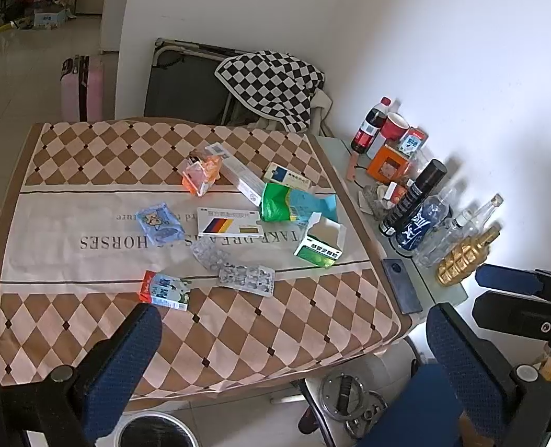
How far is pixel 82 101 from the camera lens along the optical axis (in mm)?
1298

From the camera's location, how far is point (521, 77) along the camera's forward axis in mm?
604

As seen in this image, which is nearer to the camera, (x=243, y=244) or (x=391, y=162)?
(x=243, y=244)

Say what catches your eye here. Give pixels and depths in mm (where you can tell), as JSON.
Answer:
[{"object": "blue box", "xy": [411, 437]}, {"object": "green bag", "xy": [280, 201], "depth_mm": 683}, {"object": "green-white open box", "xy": [319, 240], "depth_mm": 637}, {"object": "small milk carton", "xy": [165, 289], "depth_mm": 510}, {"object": "checkered table", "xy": [238, 337], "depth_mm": 502}, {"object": "orange packet", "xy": [202, 170], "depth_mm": 684}]

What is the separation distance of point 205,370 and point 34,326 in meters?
0.290

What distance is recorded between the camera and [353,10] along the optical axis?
1153 mm

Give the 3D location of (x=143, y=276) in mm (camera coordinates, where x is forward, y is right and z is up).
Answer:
(512, -226, -92)

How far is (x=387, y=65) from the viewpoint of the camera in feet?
3.456

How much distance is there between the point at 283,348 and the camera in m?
0.513

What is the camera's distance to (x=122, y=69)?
4.154ft

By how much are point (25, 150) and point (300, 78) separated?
1101 mm

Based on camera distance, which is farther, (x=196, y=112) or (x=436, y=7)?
(x=196, y=112)

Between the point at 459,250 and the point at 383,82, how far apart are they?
701 millimetres

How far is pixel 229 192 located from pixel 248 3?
97.2cm

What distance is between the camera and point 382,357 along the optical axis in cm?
86.7

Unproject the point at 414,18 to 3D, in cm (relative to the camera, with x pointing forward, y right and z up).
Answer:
(89.2, 48.7, 73.0)

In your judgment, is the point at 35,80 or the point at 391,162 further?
the point at 35,80

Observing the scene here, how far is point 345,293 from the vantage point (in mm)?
623
